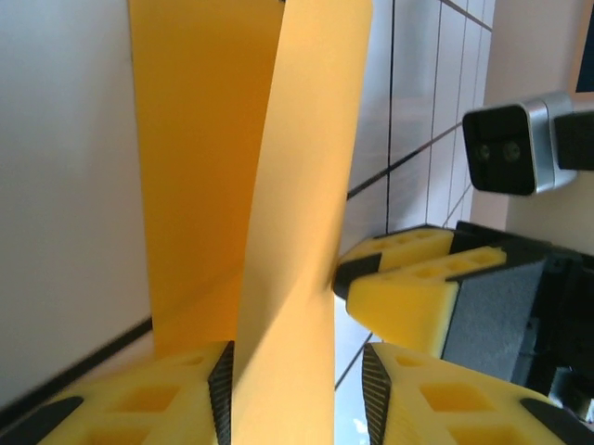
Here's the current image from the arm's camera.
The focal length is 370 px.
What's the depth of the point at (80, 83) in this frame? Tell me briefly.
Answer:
About 7 centimetres.
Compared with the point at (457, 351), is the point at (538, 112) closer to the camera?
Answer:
No.
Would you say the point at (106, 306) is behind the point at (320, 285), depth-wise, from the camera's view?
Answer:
No.
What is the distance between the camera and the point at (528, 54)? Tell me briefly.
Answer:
Looks like 52 centimetres.
